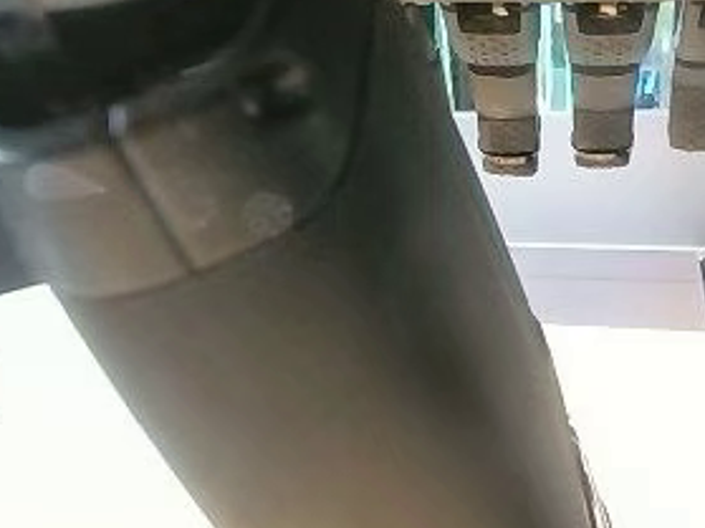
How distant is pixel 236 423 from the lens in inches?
2.52

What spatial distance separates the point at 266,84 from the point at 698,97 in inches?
5.52

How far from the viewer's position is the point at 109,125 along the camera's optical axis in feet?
0.175

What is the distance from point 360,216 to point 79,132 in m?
0.018

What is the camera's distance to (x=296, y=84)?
53 millimetres

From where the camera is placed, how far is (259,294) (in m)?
0.058

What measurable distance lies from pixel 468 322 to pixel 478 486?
16 mm

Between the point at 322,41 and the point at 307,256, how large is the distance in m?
0.015

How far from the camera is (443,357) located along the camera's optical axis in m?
0.063

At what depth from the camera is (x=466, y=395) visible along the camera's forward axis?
0.212ft

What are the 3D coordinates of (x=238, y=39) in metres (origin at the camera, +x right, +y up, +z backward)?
(-0.007, 0.014, -0.052)

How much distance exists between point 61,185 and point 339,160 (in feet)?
0.058

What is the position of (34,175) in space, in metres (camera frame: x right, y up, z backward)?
(-0.020, 0.006, -0.056)

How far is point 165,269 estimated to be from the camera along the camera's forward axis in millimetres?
57

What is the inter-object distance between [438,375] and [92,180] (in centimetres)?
2.9

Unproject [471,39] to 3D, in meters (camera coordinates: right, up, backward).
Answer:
(0.023, 0.042, -0.144)

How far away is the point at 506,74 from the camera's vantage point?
0.161 meters

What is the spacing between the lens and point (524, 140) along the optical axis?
18.5 centimetres
